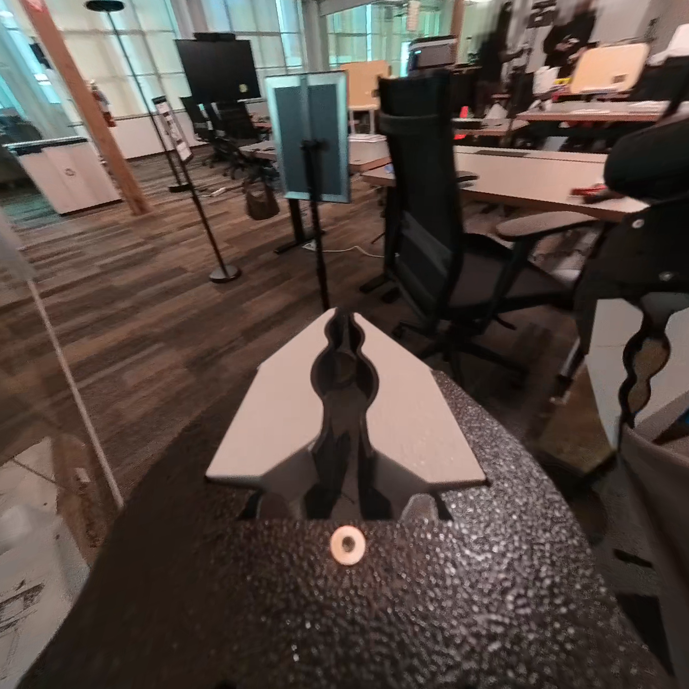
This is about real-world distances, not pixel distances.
The direct distance between the spot at pixel 298,317 and the spot at pixel 25,223 works out to 456.5 cm.
The additional distance from the camera to the spot at pixel 298,317, beyond the spot at pixel 506,447, is 181.1 cm.
From the viewpoint of this photo, the spot at pixel 126,245 is 298.9 cm away.
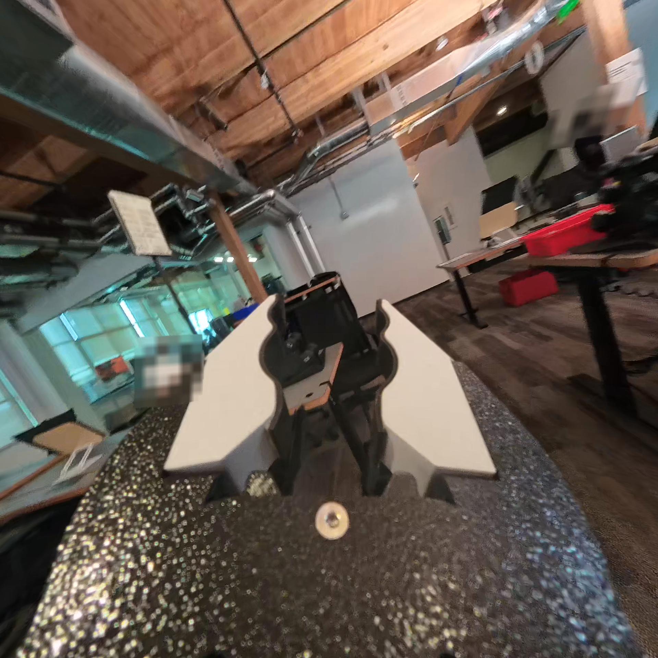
The direct distance between the spot at pixel 321,118 and the spot at pixel 462,445 works out to 563.6 cm.
The additional distance from the camera to the spot at pixel 321,118, beyond the spot at pixel 612,46, is 160.6 cm.
From the viewpoint of this photo, the spot at pixel 298,73 is 333.4 cm away.
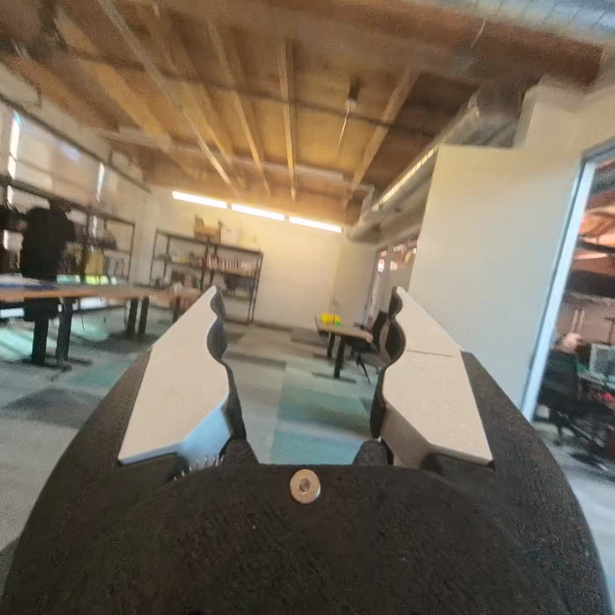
The direct distance between the spot at pixel 121,613 and the spot at pixel 554,219 works out to 258.6 cm.
The additional distance from the camera to the spot at pixel 292,437, beyond the spot at pixel 121,613, is 197.8 cm.
From the viewpoint of this photo, the spot at pixel 229,150 is 475.9 cm away.
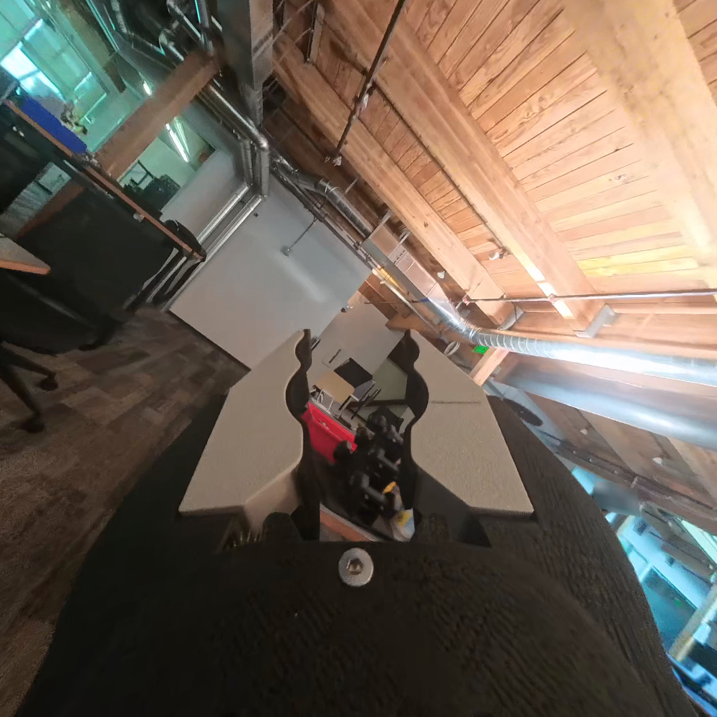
The direct distance between the spot at pixel 443,109 and the spot at pixel 590,72 works out to 100.3 cm.
From the viewpoint of this photo, the spot at pixel 233,101 is 329.2 cm away.
